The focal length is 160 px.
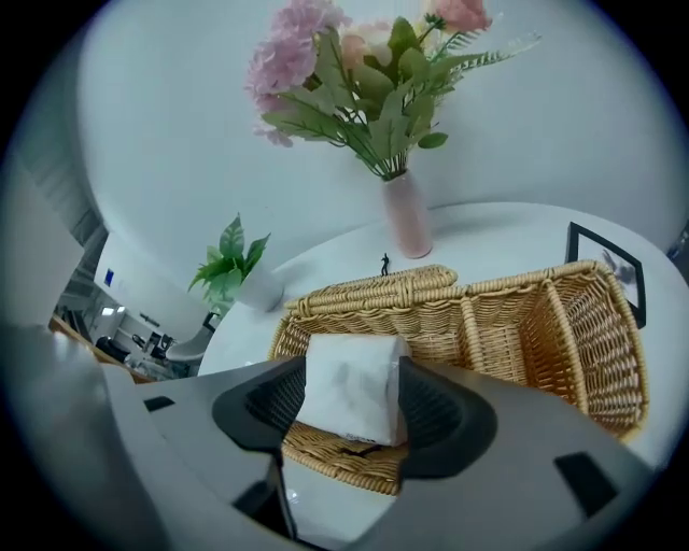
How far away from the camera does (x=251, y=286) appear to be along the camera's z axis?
302mm

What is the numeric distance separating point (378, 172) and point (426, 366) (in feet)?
0.658

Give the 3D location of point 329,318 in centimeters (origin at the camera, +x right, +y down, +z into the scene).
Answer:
(-2.0, 4.4, 17.3)

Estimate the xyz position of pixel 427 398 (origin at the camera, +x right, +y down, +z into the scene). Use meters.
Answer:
(0.036, 0.054, 0.058)

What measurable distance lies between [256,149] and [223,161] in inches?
4.39

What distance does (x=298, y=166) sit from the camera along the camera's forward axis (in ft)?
0.946

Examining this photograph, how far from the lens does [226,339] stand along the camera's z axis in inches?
15.41

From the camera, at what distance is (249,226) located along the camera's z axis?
1.436 ft

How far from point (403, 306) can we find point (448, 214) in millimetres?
262

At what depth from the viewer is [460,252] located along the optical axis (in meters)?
0.228

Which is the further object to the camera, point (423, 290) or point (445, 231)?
point (445, 231)

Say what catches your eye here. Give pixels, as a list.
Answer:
- tissue pack (355,409)
- basket (506,285)

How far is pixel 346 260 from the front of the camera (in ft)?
1.112

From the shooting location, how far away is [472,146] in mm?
191

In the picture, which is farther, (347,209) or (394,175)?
(347,209)

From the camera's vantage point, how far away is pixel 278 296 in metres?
0.364

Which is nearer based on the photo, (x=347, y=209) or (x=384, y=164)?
(x=384, y=164)

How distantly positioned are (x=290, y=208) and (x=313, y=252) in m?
0.129
